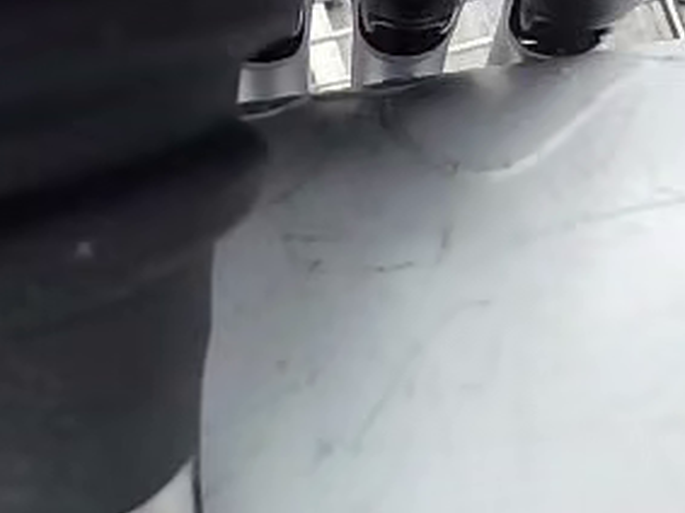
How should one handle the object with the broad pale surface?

Handle it gently and avoid dragging hard objects across it, in order to prevent further marks.

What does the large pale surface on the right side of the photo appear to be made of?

Metal or hard plastic

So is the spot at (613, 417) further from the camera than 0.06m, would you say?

yep

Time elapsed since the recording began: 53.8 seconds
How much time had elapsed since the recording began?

53.8 seconds

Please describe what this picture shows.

The picture is a blurry close-up of a pale, scuffed surface, with a large dark rounded object on the left and several glossy dark rounded shapes along the top edge.

